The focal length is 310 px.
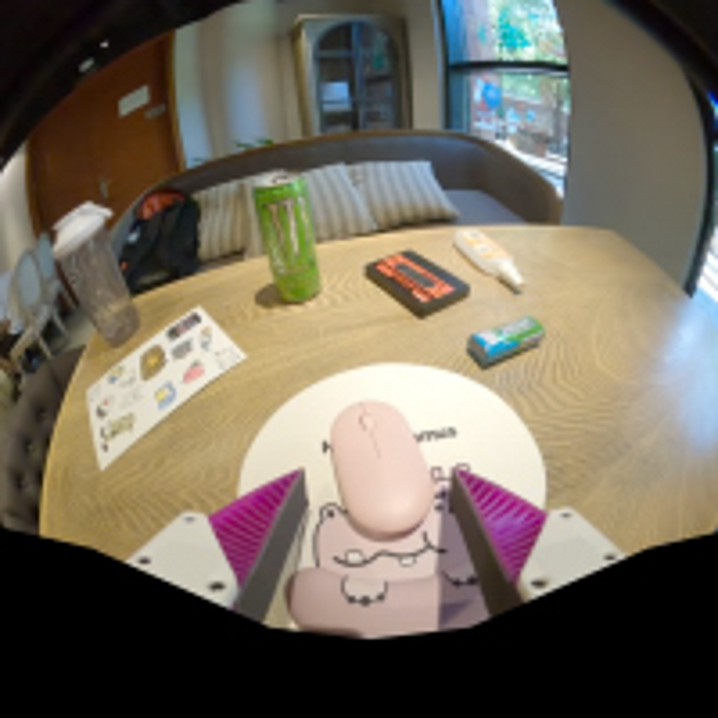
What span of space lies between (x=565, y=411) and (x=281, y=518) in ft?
0.816

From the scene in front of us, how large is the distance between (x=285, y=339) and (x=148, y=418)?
0.569 feet

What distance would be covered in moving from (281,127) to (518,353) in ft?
9.164

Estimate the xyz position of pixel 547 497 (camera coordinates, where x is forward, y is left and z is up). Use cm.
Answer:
(18.5, -13.9, -10.4)

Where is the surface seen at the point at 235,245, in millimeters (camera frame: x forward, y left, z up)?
(1031, 454, 409)

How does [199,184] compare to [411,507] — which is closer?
[411,507]

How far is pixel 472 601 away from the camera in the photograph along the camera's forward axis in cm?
13.1

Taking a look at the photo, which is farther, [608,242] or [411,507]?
[608,242]

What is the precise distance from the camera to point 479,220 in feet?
3.301

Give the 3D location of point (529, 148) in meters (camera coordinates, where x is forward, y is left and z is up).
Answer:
(1.276, -0.957, 1.195)

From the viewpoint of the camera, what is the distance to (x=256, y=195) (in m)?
0.283

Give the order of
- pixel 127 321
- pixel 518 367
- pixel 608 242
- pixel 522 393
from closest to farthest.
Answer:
pixel 522 393
pixel 518 367
pixel 127 321
pixel 608 242

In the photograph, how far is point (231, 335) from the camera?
0.344m

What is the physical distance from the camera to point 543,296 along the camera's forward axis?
1.158 ft

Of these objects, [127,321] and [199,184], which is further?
[199,184]

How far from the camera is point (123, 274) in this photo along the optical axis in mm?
862

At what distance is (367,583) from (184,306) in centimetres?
41.5

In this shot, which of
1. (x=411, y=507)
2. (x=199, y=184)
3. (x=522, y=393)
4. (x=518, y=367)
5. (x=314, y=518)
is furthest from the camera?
(x=199, y=184)

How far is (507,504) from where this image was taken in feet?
0.354

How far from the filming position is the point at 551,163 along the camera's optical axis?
1.174 m

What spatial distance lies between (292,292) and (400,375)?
17.0 cm

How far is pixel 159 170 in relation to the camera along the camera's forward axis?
1.966 metres

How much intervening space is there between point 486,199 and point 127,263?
1.499 m
